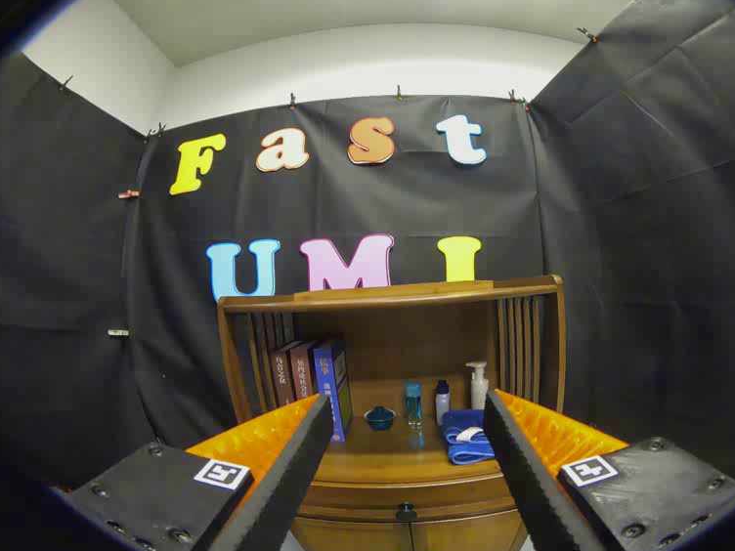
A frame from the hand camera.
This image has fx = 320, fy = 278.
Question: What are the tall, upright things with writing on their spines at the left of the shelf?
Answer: They are books standing side by side.

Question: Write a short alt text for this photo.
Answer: A two-fingered gripper faces a wooden cabinet in front of a black backdrop with colourful letters.

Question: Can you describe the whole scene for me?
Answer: A wooden cabinet with an open shelf stands in front of black sheeting, and large coloured letters spelling "Fast UMI" hang on the sheeting. The shelf holds books, a small teal bowl-like dish, a few bottles and a folded blue cloth. Two gripper fingers with orange parts reach in from the bottom of the view.

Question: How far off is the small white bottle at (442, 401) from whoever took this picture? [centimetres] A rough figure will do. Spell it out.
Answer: Seventy centimetres.

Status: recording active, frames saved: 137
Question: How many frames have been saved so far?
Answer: 137 frames

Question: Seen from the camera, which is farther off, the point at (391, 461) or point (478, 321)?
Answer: Point (478, 321).

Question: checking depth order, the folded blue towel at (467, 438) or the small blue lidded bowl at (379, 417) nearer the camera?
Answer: The folded blue towel.

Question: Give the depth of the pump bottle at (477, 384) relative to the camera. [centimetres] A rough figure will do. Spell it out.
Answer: Sixty-nine centimetres.

